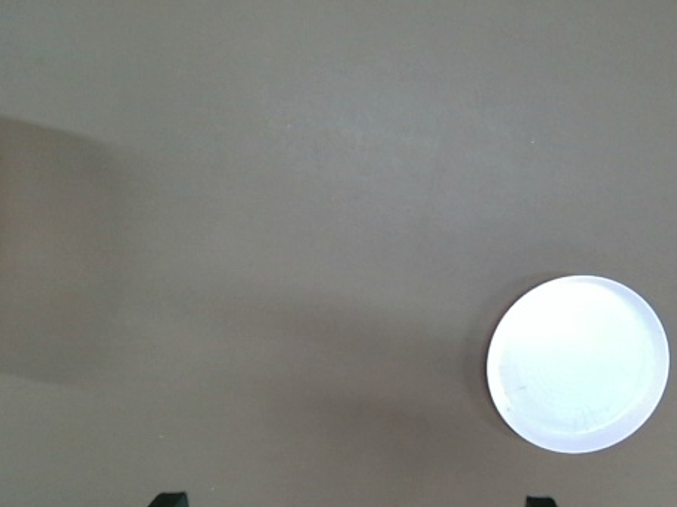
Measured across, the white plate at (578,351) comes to 185 mm.
